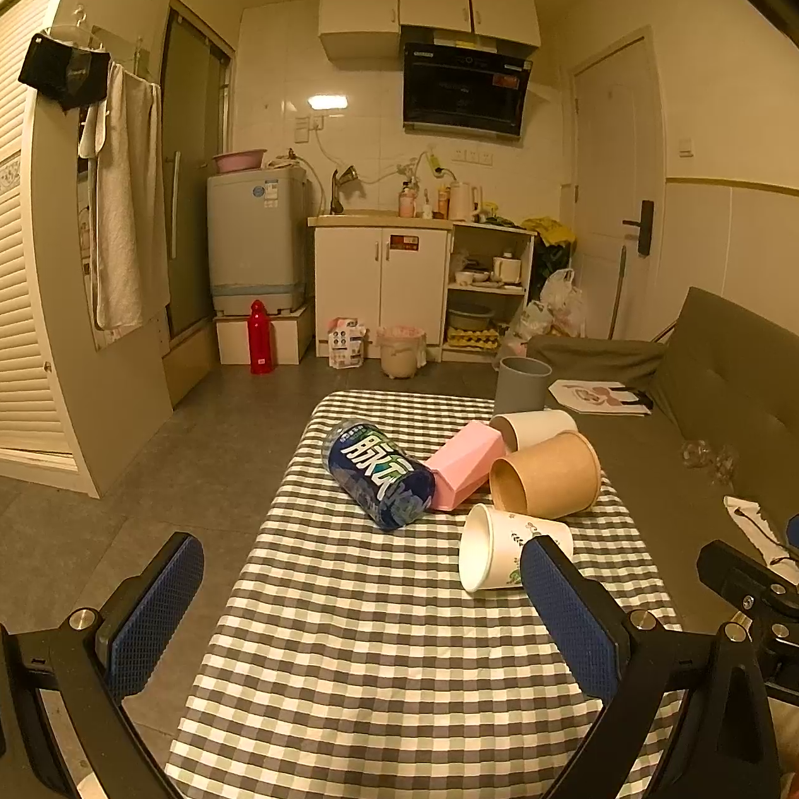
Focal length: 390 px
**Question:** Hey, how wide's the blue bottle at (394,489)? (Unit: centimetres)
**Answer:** Approximately 6.6 cm.

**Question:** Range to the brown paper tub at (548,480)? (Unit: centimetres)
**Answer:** Maybe 32.1 cm.

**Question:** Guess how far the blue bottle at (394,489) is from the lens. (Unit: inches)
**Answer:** Around 13.0 in.

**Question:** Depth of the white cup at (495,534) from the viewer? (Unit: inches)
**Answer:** Depth: 10.5 in.

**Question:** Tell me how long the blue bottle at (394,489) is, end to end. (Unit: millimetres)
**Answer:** My estimate is 123 mm.

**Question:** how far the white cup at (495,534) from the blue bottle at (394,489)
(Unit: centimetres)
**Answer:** Around 9.8 cm, point to point.

